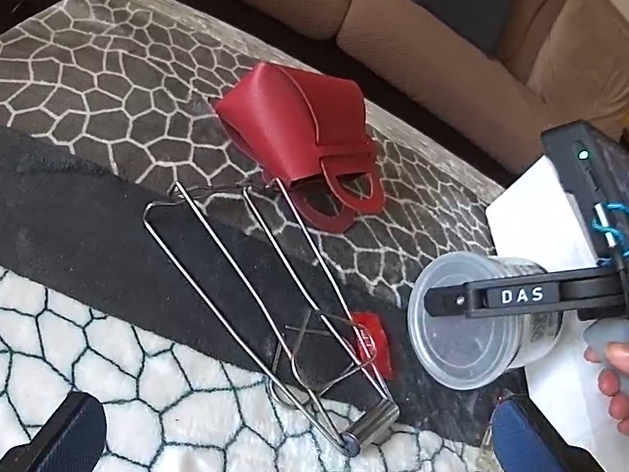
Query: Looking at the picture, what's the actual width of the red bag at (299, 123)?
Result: Around 14 cm across.
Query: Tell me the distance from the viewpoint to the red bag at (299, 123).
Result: That's 30 cm.
